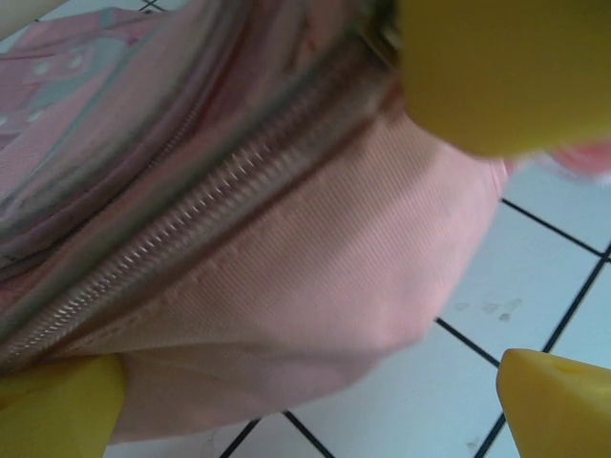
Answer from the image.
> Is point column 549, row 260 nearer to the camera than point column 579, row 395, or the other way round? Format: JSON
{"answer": "point column 579, row 395"}
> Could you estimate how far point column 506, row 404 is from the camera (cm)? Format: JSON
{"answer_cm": 9.1}
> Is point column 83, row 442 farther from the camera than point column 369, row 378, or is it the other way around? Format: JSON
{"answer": "point column 369, row 378"}
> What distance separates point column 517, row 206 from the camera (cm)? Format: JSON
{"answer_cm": 25.9}
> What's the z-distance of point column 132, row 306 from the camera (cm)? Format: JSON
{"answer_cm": 7.7}
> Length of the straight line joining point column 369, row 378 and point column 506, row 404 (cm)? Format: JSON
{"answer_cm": 13.4}
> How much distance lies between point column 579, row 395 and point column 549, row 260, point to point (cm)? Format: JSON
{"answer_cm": 20.1}
